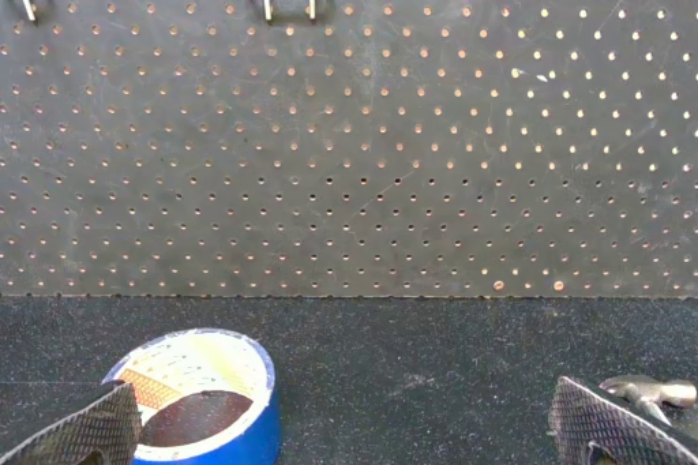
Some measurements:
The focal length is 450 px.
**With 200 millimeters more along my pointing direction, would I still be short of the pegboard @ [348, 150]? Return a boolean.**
true

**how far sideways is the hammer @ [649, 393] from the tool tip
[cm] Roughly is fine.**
right 19 centimeters

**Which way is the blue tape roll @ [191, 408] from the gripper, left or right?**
left

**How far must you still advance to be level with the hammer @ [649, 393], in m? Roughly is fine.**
about 0.13 meters

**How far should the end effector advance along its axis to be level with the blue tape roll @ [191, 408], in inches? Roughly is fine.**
about 5 inches

